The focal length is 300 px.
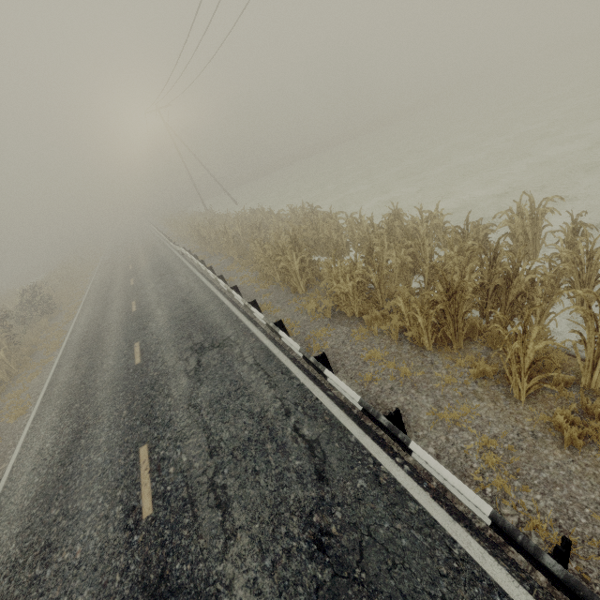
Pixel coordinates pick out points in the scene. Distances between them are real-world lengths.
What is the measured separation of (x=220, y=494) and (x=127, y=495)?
206 centimetres

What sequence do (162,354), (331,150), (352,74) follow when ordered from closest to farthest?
(162,354), (331,150), (352,74)

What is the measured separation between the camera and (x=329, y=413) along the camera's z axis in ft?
18.8

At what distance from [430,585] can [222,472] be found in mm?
3488

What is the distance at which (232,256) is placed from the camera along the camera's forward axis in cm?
1803

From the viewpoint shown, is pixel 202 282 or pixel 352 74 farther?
pixel 352 74

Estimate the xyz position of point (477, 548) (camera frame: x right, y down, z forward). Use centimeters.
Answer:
(204, 285, 344)

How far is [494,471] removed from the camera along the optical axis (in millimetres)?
4148

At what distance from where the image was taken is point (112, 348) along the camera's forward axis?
1189 cm

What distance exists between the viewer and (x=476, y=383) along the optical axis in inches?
211

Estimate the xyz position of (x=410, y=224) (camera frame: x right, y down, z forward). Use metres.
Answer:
(3.68, -2.52, 10.02)

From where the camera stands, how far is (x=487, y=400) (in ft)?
16.5

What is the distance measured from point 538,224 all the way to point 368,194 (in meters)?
15.0

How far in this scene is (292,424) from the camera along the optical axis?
5.77 m

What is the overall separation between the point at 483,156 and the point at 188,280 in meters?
20.1

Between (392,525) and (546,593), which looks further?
(392,525)

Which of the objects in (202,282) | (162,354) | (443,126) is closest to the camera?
(162,354)

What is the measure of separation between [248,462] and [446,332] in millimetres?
4404

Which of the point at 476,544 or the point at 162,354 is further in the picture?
the point at 162,354
